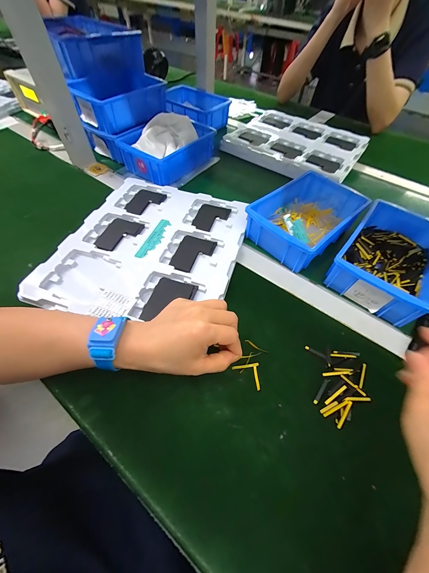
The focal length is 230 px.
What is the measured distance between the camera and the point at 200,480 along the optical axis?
0.222m

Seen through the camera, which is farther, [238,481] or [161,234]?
[161,234]

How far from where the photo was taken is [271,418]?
0.255 m

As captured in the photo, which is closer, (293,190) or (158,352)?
(158,352)

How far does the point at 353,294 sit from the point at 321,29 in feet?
2.568

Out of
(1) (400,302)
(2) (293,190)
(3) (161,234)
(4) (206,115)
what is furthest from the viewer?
(4) (206,115)

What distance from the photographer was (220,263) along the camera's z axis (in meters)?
0.373

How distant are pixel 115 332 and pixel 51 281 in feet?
0.627

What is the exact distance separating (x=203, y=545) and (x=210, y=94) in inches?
37.40

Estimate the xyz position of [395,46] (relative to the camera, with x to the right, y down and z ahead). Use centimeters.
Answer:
(52.9, -69.9, 66.4)

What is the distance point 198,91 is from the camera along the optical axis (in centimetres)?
68.3

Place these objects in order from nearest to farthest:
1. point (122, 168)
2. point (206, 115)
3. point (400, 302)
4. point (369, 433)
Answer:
point (369, 433)
point (400, 302)
point (122, 168)
point (206, 115)

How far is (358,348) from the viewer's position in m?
0.308

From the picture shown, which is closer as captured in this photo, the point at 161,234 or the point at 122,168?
the point at 161,234

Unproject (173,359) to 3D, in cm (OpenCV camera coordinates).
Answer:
(-4.1, 7.3, 22.7)

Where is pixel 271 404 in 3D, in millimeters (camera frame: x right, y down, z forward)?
(66, 136, 263)

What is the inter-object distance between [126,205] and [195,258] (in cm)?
19.6

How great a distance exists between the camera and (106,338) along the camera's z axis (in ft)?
0.726

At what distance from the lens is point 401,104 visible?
671 mm

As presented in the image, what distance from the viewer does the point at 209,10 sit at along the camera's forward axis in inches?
21.89

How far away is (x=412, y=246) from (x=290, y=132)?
1.507ft

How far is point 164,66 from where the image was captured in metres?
0.684

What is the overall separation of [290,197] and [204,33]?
0.509m
